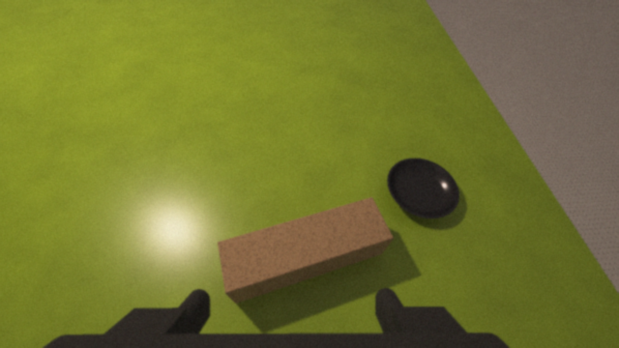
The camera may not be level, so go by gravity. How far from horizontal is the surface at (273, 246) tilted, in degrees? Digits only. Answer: 0
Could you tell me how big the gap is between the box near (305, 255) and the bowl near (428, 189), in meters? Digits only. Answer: 0.038
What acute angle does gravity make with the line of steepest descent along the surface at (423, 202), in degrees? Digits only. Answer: 90
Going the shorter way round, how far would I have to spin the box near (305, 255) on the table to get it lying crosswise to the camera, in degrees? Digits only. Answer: 18
